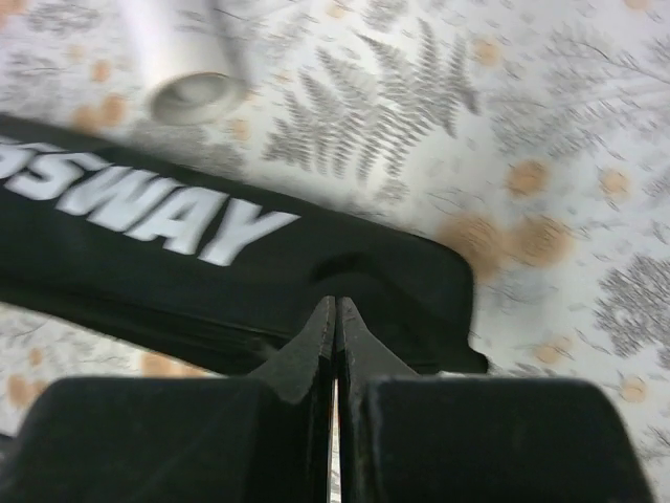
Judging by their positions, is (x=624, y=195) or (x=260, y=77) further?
(x=260, y=77)

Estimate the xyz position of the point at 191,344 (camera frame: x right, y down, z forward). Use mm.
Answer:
(-83, 49, 229)

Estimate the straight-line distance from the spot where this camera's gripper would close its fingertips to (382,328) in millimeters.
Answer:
67

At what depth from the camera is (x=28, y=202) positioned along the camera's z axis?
0.275 m

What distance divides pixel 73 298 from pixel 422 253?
8.34 inches

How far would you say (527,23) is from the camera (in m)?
0.239

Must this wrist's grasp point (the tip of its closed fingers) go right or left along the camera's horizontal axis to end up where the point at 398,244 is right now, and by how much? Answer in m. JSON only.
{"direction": "right", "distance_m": 0.037}

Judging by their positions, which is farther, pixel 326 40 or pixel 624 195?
pixel 326 40

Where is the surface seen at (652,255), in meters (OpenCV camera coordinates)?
(0.173, 0.000, 0.223)

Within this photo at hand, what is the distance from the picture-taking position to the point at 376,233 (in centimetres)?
25.2

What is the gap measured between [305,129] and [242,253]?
108 mm

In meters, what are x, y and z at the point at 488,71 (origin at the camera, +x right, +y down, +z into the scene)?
(0.091, -0.113, 0.249)

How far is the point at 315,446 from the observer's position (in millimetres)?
59

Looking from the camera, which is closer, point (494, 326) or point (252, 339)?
point (252, 339)

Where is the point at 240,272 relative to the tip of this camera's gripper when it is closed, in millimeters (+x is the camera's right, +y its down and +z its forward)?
(-57, -9, 94)

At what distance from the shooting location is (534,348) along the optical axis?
250 millimetres

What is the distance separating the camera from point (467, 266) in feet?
0.816

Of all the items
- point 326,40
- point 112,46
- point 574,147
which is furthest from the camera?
point 112,46

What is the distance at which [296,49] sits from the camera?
0.971 feet

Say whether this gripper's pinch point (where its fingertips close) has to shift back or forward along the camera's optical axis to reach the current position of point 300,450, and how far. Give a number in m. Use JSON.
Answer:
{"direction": "back", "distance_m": 0.095}

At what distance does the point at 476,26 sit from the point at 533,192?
10.8 cm

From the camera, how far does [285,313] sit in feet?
0.755

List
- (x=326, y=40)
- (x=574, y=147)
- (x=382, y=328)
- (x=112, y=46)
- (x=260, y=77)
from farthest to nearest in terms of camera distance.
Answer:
1. (x=112, y=46)
2. (x=260, y=77)
3. (x=326, y=40)
4. (x=574, y=147)
5. (x=382, y=328)

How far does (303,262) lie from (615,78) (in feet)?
0.664

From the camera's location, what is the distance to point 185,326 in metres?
0.232

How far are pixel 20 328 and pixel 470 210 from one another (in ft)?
1.581

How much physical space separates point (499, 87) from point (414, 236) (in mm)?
104
